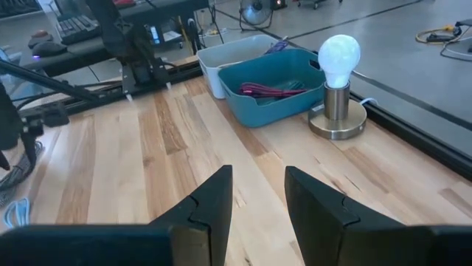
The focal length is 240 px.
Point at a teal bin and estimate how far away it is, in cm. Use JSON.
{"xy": [285, 70], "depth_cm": 54.6}
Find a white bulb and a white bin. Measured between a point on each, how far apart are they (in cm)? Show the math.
White bulb: at (340, 50), depth ≈ 33.7 cm
White bin: at (238, 51), depth ≈ 63.3 cm
Difference across the image ≈ 17.3 cm
Depth difference = 63.3 − 33.7 = 29.6 cm
Distance = √(difference across the image² + depth difference²) = √(17.3² + 29.6²) = 34.3 cm
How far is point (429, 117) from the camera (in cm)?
171.4
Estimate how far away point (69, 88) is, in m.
0.574
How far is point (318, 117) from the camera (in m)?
0.422
